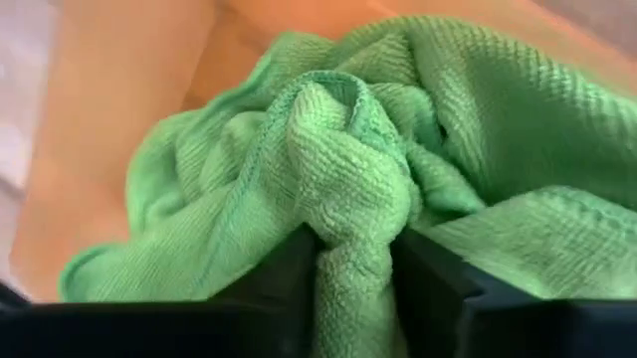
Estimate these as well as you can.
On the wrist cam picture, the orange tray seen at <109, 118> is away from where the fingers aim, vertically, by 0.9 in up.
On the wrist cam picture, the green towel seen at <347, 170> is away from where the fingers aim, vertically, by 1.1 in up.
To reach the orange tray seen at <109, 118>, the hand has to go left.
